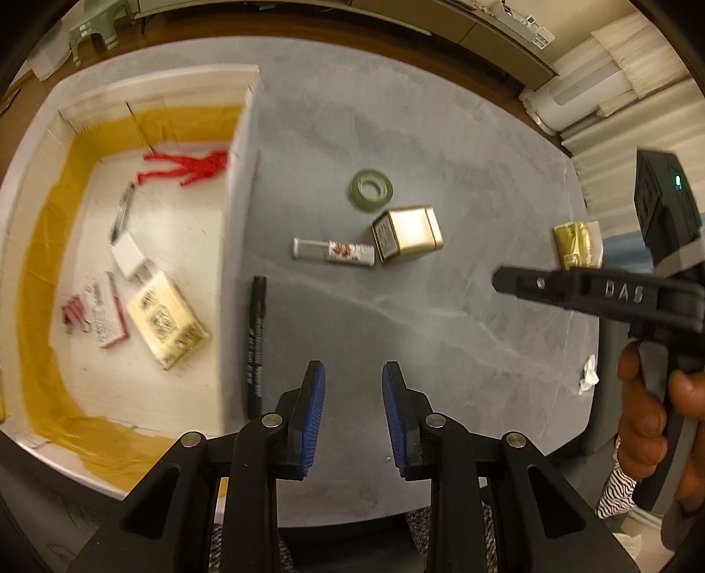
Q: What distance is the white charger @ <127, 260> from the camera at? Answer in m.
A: ~0.207 m
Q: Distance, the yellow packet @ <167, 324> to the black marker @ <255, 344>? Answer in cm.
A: ~8.7 cm
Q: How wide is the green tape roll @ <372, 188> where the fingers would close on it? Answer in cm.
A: ~5.0 cm
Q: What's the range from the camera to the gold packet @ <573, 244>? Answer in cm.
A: ~35.0 cm
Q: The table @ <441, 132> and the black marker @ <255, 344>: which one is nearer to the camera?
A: The black marker
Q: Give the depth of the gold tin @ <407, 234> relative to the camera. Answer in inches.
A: ~9.3 in
